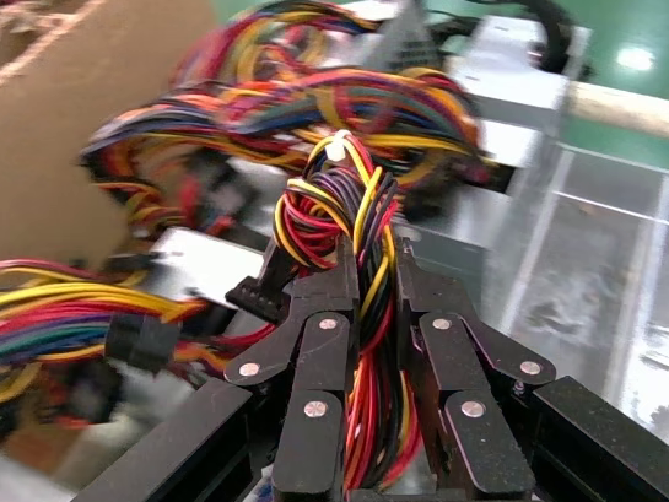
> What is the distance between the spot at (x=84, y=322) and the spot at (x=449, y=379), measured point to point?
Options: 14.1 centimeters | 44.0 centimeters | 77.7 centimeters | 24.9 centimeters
14.1 centimeters
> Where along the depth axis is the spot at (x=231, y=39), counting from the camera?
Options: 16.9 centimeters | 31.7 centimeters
31.7 centimeters
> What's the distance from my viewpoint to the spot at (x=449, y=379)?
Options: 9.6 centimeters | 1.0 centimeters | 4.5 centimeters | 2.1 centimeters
9.6 centimeters
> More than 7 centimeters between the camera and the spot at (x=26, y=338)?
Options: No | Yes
Yes
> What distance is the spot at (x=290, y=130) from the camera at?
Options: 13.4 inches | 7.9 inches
7.9 inches
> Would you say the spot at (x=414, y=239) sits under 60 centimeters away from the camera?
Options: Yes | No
Yes
